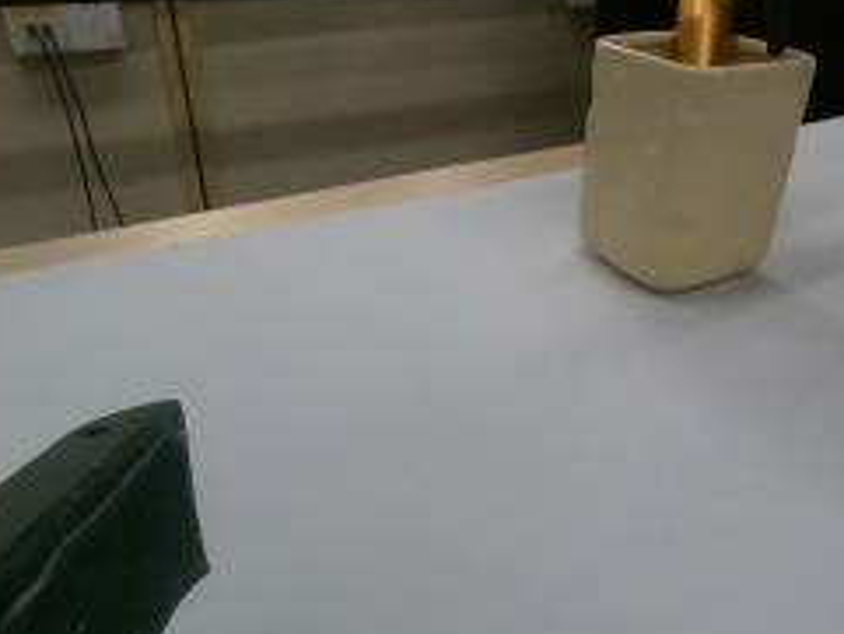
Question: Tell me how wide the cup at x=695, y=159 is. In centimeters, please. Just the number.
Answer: 9.8

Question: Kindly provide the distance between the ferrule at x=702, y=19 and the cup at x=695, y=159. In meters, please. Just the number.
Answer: 0.084

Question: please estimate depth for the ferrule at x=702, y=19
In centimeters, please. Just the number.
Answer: 36.6

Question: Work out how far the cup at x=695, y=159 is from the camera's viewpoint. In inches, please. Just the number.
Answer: 13.2

